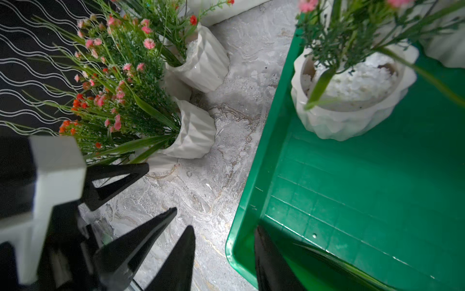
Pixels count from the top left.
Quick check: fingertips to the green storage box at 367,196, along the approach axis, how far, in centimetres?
The green storage box at 367,196: 7.5 cm.
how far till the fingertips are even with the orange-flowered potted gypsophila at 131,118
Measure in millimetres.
The orange-flowered potted gypsophila at 131,118: 133 mm.
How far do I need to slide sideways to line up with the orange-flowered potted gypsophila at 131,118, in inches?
For the orange-flowered potted gypsophila at 131,118: 4.8 in left.
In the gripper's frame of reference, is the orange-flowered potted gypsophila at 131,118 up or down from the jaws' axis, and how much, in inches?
For the arm to point straight at the orange-flowered potted gypsophila at 131,118, its up/down shift in the gripper's own frame is 0.8 in up.
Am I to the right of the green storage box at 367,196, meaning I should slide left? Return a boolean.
false
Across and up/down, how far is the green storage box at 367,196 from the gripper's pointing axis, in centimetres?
To center the green storage box at 367,196 on the tool axis, the gripper moves 15.5 cm right and 4.2 cm down.
